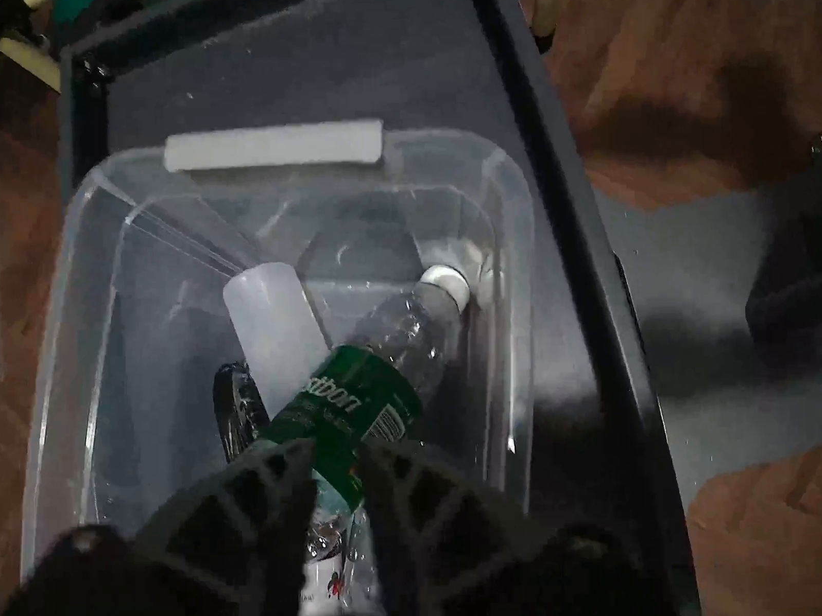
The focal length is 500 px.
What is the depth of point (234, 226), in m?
0.280
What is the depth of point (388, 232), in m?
0.266
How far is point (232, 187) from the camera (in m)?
0.234
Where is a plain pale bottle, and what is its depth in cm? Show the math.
Location: (272, 326)
Edges: (242, 350), (316, 319)
Size in the image = √((316 − 242)² + (350 − 319)²) = 80 px
Actual size ≈ 5.3 cm
Depth = focal length × actual size / size in the image = 500 × 5.3 / 80 = 33.1 cm
